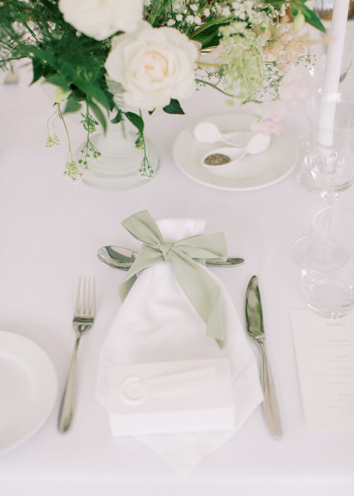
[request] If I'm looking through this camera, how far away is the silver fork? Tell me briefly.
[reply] Close to 79.7 cm.
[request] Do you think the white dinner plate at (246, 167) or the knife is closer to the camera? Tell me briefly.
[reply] Should be the knife.
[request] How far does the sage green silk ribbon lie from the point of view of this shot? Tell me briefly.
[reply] 80.7 cm.
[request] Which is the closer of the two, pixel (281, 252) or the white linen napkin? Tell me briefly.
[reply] That would be the white linen napkin.
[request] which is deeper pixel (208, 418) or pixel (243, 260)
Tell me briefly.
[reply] Pixel (243, 260) sits farther back.
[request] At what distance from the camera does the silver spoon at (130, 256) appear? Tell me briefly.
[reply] Roughly 87.1 cm from the viewpoint.
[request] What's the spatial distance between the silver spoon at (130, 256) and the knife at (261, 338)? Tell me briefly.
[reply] About 20.6 cm, straight-line.
